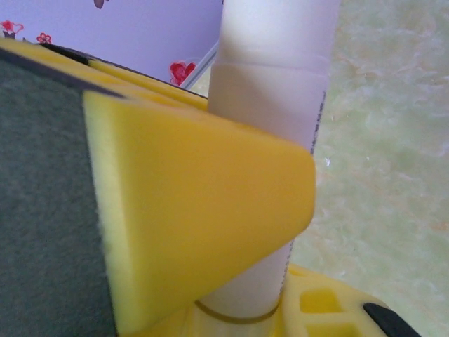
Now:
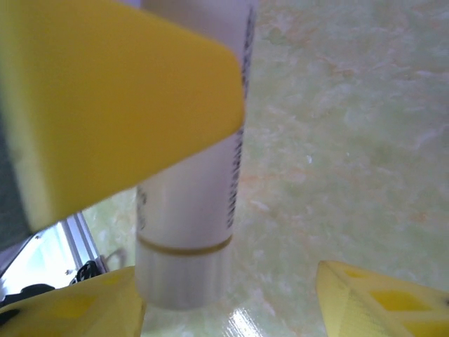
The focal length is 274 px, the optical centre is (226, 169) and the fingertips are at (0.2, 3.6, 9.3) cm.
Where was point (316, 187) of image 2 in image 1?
[333, 190]
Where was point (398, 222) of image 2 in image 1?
[418, 230]
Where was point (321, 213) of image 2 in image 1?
[338, 216]
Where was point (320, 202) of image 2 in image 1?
[337, 206]
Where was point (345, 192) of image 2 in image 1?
[364, 197]
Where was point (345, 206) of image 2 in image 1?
[363, 211]
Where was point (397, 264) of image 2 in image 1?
[416, 273]
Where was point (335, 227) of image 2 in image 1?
[352, 232]
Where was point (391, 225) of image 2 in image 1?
[410, 233]
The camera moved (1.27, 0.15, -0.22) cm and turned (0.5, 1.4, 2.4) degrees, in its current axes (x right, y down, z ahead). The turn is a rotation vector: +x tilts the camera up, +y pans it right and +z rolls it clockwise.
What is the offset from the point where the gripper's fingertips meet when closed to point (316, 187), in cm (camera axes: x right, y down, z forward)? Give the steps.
In image 1: (333, 190)
Lens distortion: small, but there's too little parallax to triangulate reliably
Depth: about 33.6 cm
Right of the camera = (x - centre x) * depth / focal length = (316 - 226) * 33.6 / 274 = 11.0 cm
Down from the camera = (y - centre y) * depth / focal length = (187 - 169) * 33.6 / 274 = 2.2 cm
From the fingertips = (right, down, depth) - fingertips = (11.0, 2.2, 33.6) - (0.2, 3.6, 9.3) = (10.8, -1.4, 24.3) cm
Between the fingers? no
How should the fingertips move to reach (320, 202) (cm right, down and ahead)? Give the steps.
In image 1: (337, 206)
Lens distortion: small
Without the rotation = (337, 206) rotated by (-0.5, -1.4, -2.4) degrees = (331, 204)
Disparity in x = 331 - 320 = 11 px
Pixels from centre = 331 - 226 = 105 px
Depth = (focal length * move right - pixels from centre * move ahead) / disparity = (274 * 1.27 - 105 * (-0.22)) / 11 = (347.98 - (-23.1)) / 11 = 371.08 / 11 = 33.7 cm
Right of the camera = (x - centre x) * depth / focal length = (320 - 226) * 33.7 / 274 = 11.6 cm
Down from the camera = (y - centre y) * depth / focal length = (202 - 169) * 33.7 / 274 = 4.1 cm
From the fingertips = (right, down, depth) - fingertips = (11.6, 4.1, 33.7) - (0.2, 3.6, 9.3) = (11.4, 0.5, 24.4) cm
Between the fingers? no
